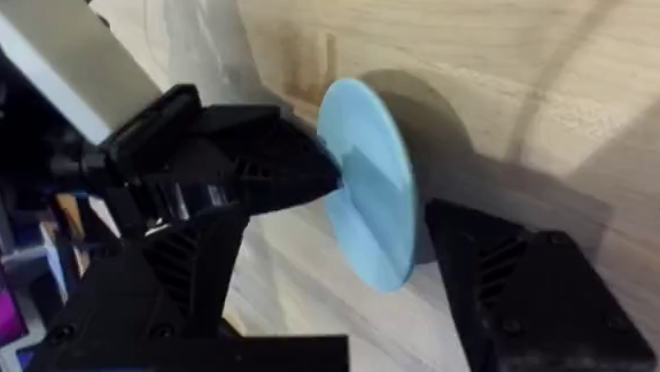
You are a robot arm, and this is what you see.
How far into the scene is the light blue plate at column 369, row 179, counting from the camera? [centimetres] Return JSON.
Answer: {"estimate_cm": 22.3}
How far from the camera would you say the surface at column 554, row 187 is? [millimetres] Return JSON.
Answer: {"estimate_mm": 178}
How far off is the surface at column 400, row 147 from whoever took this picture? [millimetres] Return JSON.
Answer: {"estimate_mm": 178}
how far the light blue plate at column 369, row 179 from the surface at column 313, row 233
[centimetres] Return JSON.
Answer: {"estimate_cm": 10.0}
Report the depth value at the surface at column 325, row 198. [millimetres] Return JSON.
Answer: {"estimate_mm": 281}
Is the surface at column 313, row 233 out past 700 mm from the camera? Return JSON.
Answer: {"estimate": false}
